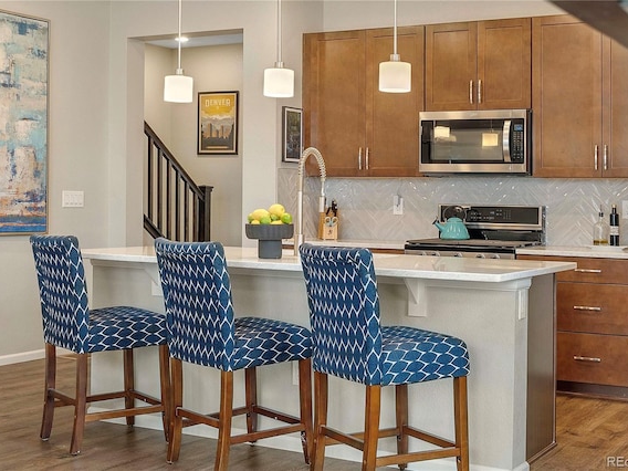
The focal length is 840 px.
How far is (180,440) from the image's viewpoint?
3.72 m

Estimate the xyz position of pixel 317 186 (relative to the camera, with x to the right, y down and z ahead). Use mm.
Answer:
(31, -390, 6633)

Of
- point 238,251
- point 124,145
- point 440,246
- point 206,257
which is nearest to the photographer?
point 206,257

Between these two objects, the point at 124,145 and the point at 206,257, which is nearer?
the point at 206,257

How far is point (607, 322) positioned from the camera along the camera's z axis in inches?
203

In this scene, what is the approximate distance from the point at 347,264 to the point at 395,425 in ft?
3.33

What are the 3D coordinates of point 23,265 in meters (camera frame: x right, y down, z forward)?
(-2.10, 0.22, 6.09)

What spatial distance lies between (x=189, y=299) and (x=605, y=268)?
2.89 metres

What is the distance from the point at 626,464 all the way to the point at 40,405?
3.13 meters

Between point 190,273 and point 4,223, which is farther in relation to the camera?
point 4,223

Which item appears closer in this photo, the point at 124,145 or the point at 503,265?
the point at 503,265

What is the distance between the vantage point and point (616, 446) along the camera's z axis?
158 inches

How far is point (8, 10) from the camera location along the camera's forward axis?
5939mm

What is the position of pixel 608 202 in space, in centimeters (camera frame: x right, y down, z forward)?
(201, -22, 568)

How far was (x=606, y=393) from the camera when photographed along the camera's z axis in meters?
5.18

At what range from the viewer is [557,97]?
18.2ft

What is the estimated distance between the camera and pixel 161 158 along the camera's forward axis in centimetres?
819

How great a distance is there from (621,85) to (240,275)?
9.48ft

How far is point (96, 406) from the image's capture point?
4.59 meters

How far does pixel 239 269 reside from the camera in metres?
4.10

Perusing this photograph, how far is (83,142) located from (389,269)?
3928mm

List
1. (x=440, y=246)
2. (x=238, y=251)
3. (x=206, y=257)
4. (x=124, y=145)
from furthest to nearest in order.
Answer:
(x=124, y=145) > (x=440, y=246) > (x=238, y=251) > (x=206, y=257)

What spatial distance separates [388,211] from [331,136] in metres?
0.74
